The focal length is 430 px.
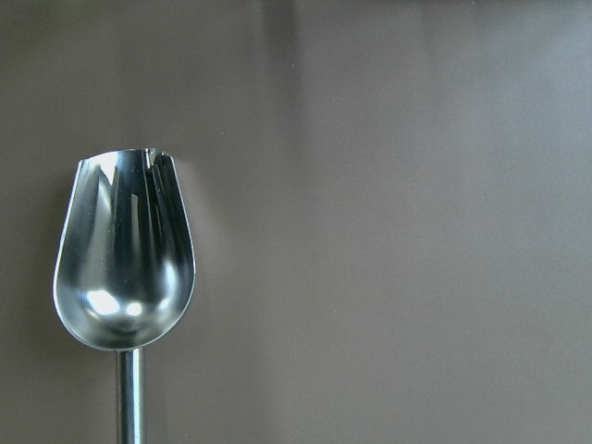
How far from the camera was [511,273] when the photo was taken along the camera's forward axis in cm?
32.5

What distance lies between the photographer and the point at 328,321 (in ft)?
1.07

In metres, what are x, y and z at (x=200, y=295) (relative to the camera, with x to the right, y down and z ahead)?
(-0.074, 0.057, 0.328)

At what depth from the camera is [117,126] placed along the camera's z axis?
330 millimetres

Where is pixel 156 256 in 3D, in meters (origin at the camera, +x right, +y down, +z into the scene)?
(-0.103, 0.027, 0.315)

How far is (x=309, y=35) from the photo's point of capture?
32.9cm

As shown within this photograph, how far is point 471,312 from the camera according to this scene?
325 millimetres

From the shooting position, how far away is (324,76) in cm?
32.8

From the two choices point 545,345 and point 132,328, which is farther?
point 545,345

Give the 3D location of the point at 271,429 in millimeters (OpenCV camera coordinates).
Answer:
(-20, 159, 325)

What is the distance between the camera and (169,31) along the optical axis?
0.33 metres

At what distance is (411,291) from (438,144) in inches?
4.50

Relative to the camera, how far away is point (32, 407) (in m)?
0.33

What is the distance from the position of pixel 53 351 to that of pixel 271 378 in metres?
0.17

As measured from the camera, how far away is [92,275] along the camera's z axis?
1.001 ft

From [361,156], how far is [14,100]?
0.27 meters

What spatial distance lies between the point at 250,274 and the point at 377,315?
0.336 feet

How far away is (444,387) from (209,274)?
19.8cm

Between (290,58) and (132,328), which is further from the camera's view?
(290,58)

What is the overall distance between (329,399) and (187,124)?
23.7 cm
